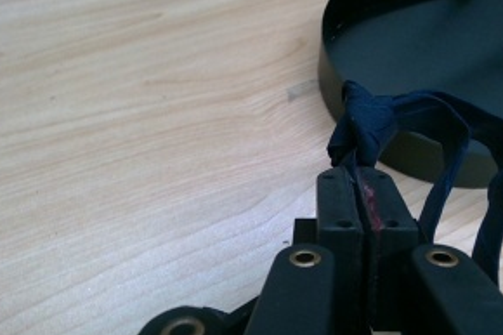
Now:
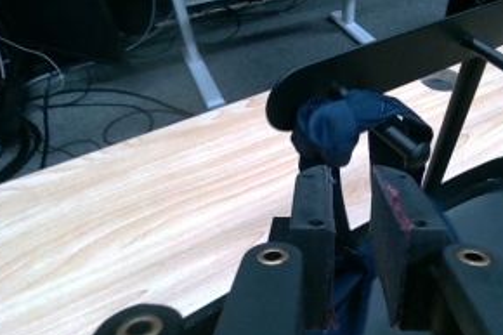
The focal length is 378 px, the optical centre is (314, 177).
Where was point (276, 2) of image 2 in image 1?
out of view
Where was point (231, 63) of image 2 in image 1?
out of view
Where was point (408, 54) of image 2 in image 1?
moved
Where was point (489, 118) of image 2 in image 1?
out of view
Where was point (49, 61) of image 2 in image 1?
out of view
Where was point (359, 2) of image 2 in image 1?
out of view
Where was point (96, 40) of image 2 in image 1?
out of view
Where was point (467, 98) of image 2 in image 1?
out of view
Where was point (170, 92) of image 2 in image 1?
out of view
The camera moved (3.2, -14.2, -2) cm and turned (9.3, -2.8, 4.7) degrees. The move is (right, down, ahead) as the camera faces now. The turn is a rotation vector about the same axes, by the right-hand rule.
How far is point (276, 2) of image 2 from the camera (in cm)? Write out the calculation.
In image 1: out of view, so can't triangulate
Depth by eye ≈ 197.4 cm
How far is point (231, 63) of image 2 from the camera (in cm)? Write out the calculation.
In image 1: out of view, so can't triangulate
Depth by eye ≈ 161.6 cm
